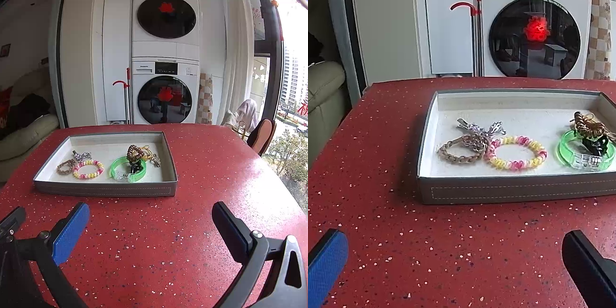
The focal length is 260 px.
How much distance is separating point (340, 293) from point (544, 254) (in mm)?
175

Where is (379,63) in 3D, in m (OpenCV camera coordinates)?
(-0.353, -0.393, 1.016)

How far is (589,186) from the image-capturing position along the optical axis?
0.782 feet

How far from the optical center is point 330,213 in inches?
9.71

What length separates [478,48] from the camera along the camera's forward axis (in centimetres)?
107.8

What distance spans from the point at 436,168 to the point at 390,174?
0.055m

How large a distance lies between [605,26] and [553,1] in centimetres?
36.4

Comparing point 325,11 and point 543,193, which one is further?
point 325,11

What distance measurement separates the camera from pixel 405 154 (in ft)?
1.075

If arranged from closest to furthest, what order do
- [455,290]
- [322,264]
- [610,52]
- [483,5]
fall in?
1. [322,264]
2. [455,290]
3. [483,5]
4. [610,52]

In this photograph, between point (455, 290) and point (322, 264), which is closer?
point (322, 264)

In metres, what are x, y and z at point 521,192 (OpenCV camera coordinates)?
(0.057, 0.037, 0.241)

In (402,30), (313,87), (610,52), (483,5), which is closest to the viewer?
(313,87)

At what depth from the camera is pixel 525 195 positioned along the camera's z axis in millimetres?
244

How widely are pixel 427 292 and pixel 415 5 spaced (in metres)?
0.996

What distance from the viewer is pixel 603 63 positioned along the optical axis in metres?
1.270

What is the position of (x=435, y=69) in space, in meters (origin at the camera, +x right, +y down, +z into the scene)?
(-0.141, -0.460, 1.349)

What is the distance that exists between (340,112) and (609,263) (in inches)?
46.41

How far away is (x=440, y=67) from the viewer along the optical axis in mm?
1342

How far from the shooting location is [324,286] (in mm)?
79

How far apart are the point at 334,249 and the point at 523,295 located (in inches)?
5.71

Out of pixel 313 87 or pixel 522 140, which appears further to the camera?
pixel 313 87

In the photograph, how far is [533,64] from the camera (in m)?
1.271
